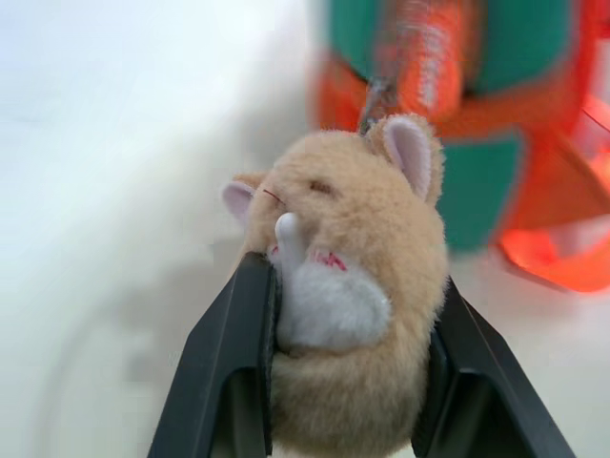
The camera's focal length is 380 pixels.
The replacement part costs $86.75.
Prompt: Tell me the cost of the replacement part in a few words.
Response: It costs $86.75.

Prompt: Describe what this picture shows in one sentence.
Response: A small tan plush animal with a white muzzle is held between two black gripper fingers above a white surface, with a blurry orange and green object behind it.

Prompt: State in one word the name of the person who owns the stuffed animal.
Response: Unknown

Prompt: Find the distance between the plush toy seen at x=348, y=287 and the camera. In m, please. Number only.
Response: 0.066

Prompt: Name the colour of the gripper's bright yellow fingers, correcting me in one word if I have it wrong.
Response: Black

